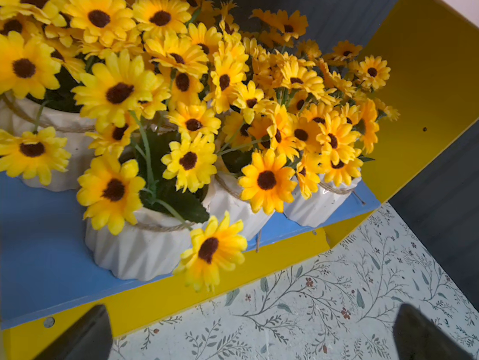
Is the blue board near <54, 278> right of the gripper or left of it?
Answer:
Left
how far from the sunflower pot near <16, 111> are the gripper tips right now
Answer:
21.3 centimeters
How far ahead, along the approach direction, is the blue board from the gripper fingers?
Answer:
8.7 centimeters
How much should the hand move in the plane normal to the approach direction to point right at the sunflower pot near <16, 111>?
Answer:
16.5 centimeters left, then 2.0 centimeters up
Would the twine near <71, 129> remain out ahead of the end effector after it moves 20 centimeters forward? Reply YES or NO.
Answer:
NO
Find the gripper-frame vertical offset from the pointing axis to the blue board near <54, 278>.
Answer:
8.2 centimeters down
